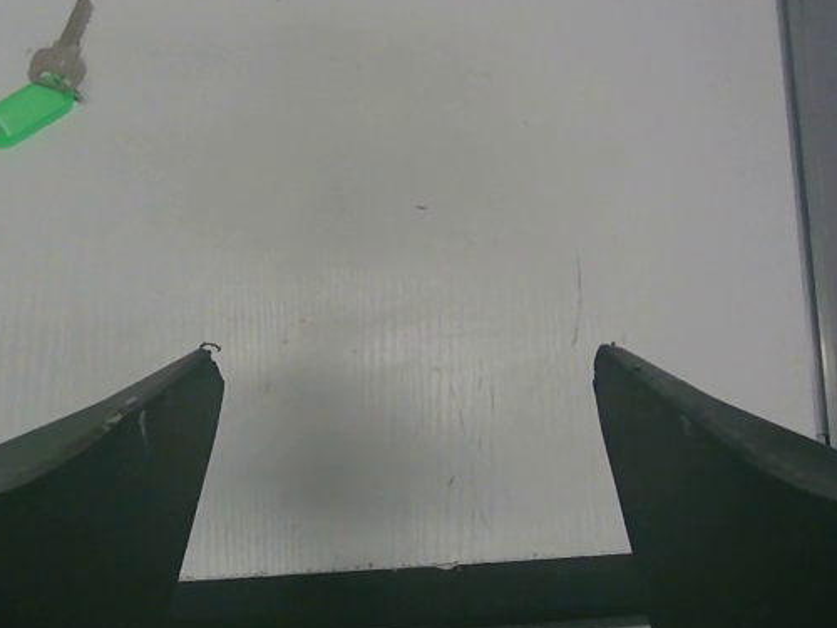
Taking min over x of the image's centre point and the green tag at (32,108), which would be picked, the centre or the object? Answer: the object
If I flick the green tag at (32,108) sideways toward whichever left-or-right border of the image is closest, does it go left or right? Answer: left
